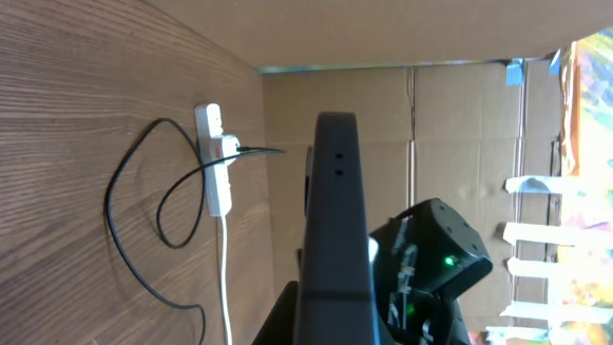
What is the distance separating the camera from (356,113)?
39.70 inches

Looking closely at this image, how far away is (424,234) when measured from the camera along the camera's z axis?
0.258 metres

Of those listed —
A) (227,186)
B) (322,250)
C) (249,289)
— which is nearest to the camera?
(322,250)

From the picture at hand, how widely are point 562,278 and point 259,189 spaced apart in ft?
3.061

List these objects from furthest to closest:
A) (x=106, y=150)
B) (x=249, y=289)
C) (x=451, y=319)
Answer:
(x=249, y=289) → (x=106, y=150) → (x=451, y=319)

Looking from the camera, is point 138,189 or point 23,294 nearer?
point 23,294

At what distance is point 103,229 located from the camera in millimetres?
371

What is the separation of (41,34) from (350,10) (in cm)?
38.6

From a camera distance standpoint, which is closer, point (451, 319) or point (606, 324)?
point (451, 319)

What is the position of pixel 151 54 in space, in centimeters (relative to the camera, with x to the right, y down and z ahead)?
(-21.1, -16.1, 47.2)

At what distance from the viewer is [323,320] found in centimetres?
6.4

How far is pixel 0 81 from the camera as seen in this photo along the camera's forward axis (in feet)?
0.889

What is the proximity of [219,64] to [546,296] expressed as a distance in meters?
1.117

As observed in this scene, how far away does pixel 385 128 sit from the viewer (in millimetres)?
1001

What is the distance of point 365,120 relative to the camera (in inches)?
39.63

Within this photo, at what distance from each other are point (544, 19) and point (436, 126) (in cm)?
42.5

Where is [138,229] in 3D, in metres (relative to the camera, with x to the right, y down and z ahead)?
(-0.209, 0.071, 0.429)

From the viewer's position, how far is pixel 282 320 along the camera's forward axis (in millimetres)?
71

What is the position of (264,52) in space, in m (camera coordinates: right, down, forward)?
(-0.095, -0.271, 0.778)

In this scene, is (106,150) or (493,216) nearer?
(106,150)

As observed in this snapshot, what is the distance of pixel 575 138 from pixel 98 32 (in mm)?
1123

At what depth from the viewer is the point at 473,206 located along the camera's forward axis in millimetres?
995

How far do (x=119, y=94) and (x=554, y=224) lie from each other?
3.678 feet
